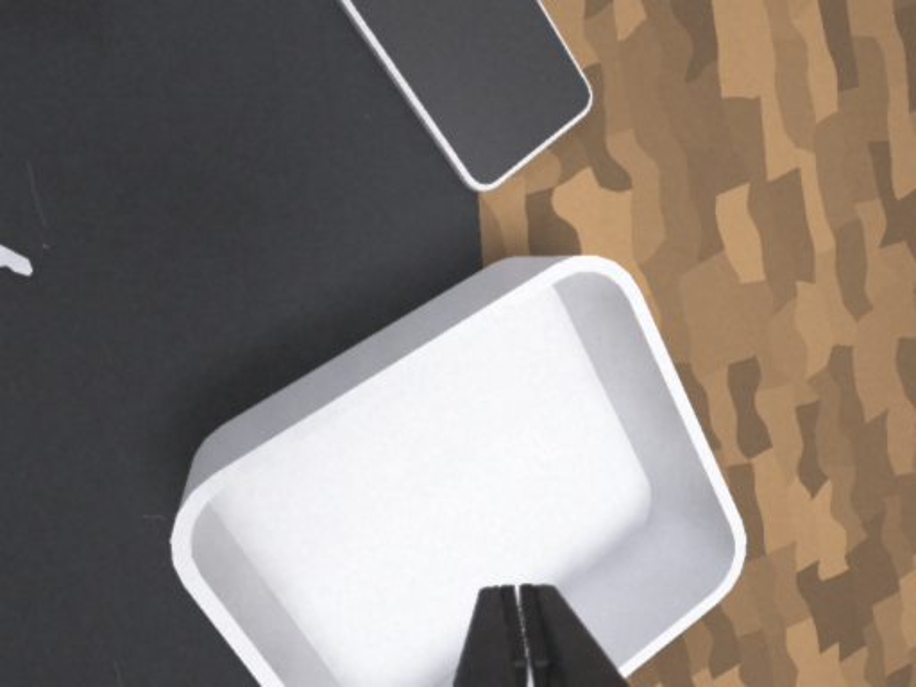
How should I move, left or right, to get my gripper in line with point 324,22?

left

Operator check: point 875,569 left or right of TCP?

right

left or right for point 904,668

right

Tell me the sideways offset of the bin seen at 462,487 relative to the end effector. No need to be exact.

left: 4 mm

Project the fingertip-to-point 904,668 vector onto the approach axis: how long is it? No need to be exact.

around 236 mm

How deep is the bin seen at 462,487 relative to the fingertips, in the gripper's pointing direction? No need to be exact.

around 169 mm

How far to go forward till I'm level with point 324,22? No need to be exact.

around 186 mm

